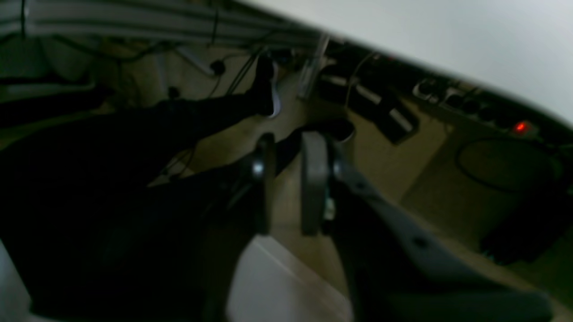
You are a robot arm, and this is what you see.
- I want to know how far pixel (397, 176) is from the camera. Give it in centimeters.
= 96.6
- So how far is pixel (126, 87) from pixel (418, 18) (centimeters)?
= 203.6
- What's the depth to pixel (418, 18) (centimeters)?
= 13.6
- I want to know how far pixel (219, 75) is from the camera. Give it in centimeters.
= 132.4
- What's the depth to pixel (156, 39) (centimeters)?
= 41.4
